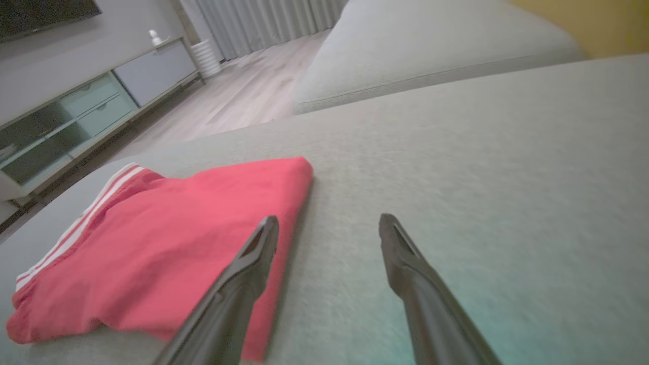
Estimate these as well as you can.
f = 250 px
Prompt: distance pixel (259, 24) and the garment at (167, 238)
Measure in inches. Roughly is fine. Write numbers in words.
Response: One hundred fifty-three inches

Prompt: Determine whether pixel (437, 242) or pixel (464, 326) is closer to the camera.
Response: Pixel (464, 326)

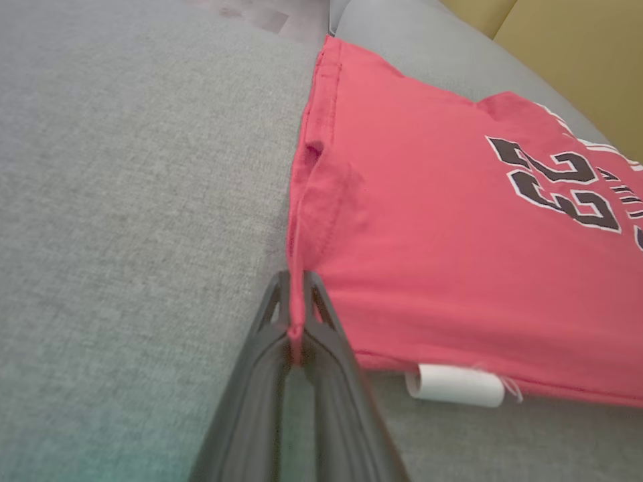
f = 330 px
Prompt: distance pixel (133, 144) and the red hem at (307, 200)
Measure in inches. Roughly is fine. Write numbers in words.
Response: Three inches

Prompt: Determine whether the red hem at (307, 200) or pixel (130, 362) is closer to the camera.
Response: Pixel (130, 362)

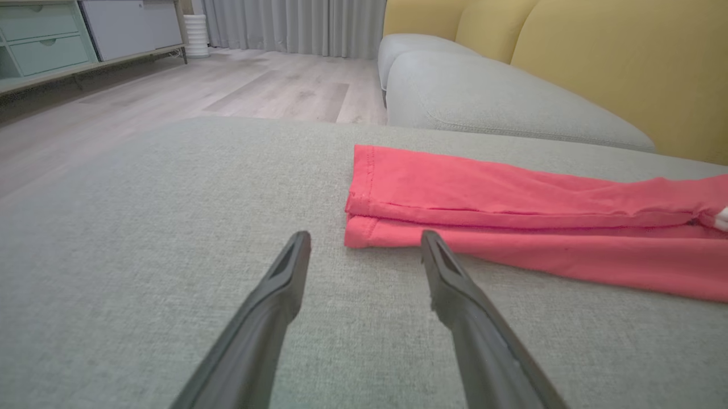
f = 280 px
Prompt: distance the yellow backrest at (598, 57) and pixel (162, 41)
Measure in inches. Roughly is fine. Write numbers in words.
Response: One hundred seven inches

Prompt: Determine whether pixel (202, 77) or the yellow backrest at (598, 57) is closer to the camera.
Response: The yellow backrest at (598, 57)

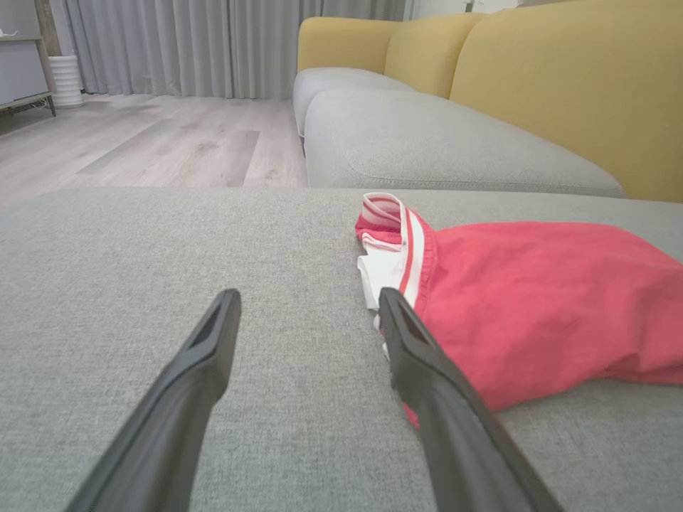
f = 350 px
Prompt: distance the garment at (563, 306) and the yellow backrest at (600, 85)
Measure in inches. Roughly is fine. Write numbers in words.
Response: Thirty-four inches

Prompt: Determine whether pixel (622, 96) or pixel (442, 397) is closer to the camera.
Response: Pixel (442, 397)

